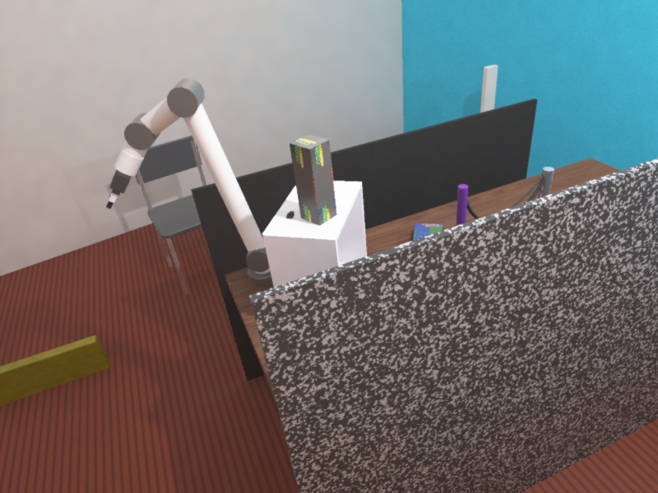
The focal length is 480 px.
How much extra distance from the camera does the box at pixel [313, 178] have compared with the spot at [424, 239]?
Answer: 0.17 m
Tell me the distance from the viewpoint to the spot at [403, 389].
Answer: 1.20 m
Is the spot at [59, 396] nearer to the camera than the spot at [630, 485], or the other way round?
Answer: the spot at [630, 485]
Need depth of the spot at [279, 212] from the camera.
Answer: 1.33 m
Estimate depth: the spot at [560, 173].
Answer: 1.99 m
